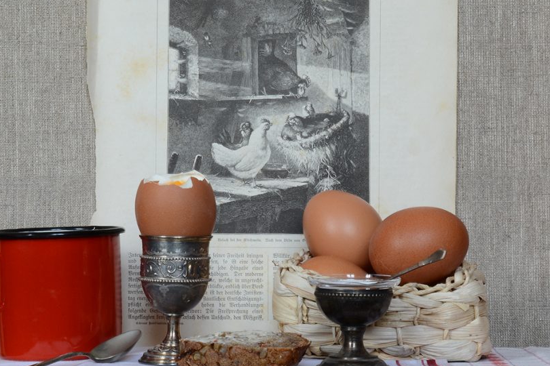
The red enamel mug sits 634 millimeters from the camera.
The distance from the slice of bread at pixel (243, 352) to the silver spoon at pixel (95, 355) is 88 millimeters.
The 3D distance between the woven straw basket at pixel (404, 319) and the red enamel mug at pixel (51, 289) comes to 202 millimeters.
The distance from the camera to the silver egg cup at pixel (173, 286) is 625 millimeters.
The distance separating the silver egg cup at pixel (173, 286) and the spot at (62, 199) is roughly 160 millimeters.
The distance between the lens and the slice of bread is 593 millimeters.
